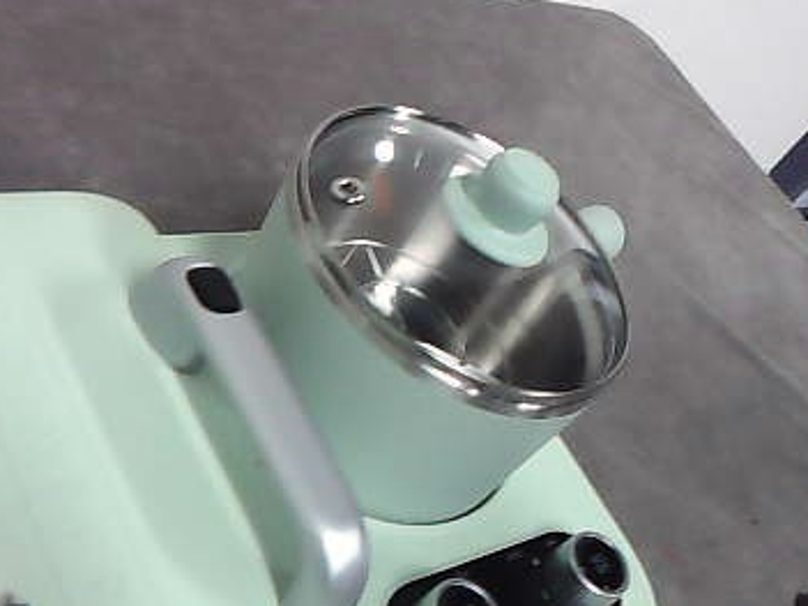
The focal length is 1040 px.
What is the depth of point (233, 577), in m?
0.340
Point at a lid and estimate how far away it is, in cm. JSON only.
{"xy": [443, 238], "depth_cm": 42.3}
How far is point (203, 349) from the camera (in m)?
0.356
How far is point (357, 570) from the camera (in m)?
0.332
